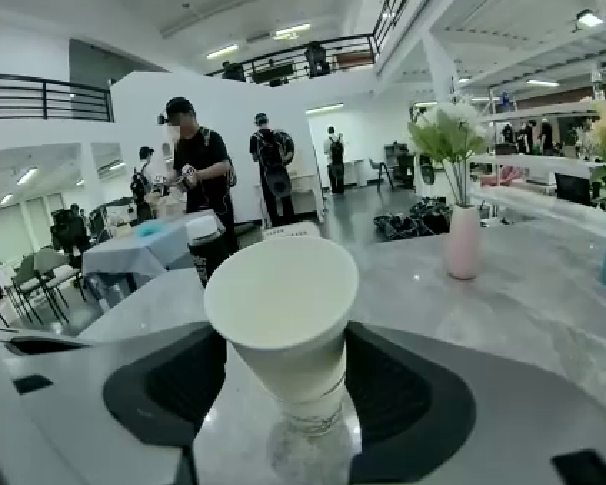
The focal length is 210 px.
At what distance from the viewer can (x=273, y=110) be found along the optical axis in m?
3.02

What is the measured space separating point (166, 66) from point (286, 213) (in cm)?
551.2

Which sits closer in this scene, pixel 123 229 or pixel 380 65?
pixel 123 229

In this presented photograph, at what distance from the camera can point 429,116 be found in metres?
0.28

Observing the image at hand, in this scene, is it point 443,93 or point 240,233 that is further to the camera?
point 240,233

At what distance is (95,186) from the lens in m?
2.77

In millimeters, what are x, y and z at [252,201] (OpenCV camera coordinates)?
(-828, -674, 3414)

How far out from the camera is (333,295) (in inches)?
3.21

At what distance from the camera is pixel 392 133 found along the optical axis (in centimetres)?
452.2

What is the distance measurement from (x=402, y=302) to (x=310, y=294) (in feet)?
0.99

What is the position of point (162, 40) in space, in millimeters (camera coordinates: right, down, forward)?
(-3784, -5457, 3682)

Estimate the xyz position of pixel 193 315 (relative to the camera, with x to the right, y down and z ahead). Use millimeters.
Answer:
(-206, 144, 378)

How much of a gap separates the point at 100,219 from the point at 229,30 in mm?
5446

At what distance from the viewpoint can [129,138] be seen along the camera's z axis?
305.9cm

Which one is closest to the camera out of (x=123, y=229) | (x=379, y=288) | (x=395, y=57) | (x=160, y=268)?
(x=379, y=288)

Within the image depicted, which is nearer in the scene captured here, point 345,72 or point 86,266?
point 86,266

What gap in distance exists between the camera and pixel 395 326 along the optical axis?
28.7 cm

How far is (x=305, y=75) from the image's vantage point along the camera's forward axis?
4067 millimetres

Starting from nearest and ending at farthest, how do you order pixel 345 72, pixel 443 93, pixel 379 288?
1. pixel 379 288
2. pixel 443 93
3. pixel 345 72

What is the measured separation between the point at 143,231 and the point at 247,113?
2746mm

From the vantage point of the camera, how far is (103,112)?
2814 mm

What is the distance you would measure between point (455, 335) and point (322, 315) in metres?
0.27

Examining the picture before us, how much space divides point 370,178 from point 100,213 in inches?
214.53
